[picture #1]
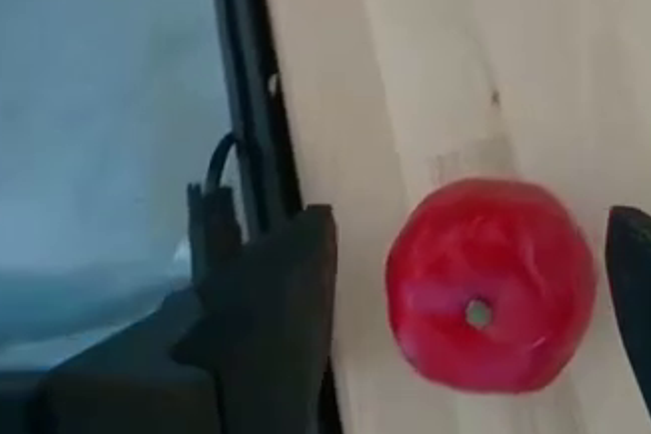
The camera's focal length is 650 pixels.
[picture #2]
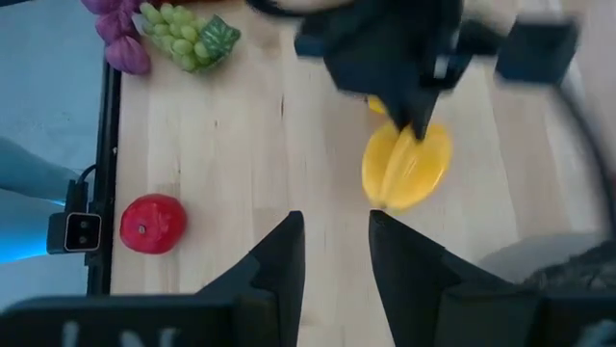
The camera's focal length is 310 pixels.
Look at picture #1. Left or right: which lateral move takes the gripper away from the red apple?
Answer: left
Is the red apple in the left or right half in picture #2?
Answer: left
